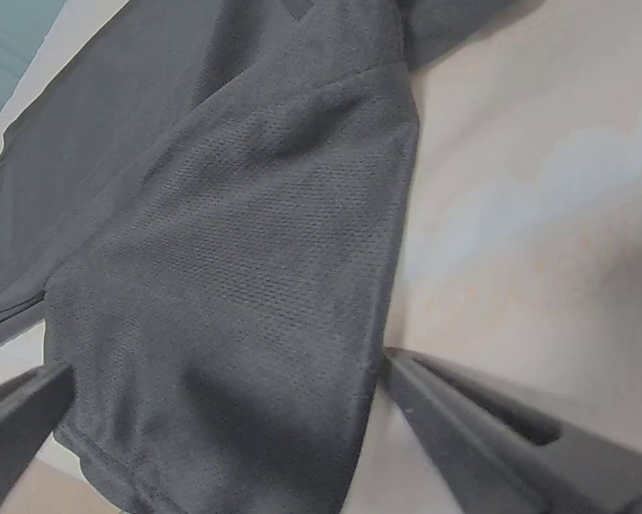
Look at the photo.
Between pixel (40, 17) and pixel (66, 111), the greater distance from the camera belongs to pixel (40, 17).
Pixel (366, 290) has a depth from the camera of 0.102 metres.
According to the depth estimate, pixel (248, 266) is 0.115 metres from the camera.
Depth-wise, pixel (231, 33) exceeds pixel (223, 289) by 0.032 metres.
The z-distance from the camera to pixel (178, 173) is 0.132 metres.
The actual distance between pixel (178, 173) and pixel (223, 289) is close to 0.053 metres.
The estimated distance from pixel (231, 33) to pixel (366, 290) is 0.136 metres.
